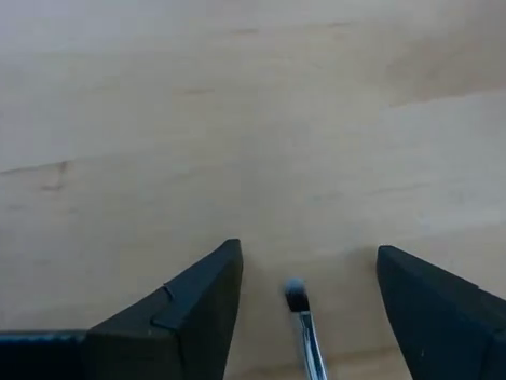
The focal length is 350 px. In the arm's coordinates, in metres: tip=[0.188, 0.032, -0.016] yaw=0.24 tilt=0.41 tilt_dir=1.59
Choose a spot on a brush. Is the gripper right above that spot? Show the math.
Brush: at (295, 290)
Where the gripper would land: (310, 258)
Offset right in the image ~ -0.006 m
Offset up in the image ~ -0.008 m
Image right, in the arm's axes = (cos(yaw), sin(yaw)) = (cos(0.24), sin(0.24)) = (0.971, 0.238)
Image up, in the arm's axes = (-sin(yaw), cos(yaw)) = (-0.238, 0.971)
Move = offset right * image right + offset up * image up = -0.006 * (0.971, 0.238) + (-0.008) * (-0.238, 0.971) = (-0.004, -0.009) m
Goal = tip + move = (0.188, 0.032) + (-0.004, -0.009) = (0.184, 0.023) m
Distance to move = sqrt((-0.004)**2 + (-0.009)**2) = 0.010 m
Lined up (within 0.02 m)? 0.010 < 0.02, so yes
